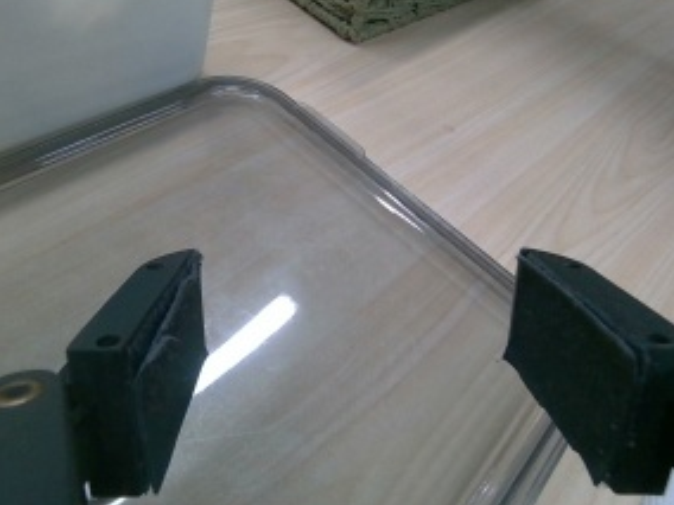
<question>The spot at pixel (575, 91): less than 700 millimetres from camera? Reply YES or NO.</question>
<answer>YES.</answer>
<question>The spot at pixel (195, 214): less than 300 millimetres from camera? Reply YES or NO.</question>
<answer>YES.</answer>
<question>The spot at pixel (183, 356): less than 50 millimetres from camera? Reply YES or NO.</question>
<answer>NO.</answer>
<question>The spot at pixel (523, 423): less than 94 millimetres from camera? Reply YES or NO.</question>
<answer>NO.</answer>
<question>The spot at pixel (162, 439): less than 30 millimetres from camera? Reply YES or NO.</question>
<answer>NO.</answer>
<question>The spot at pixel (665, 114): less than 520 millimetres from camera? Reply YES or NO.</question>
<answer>YES.</answer>
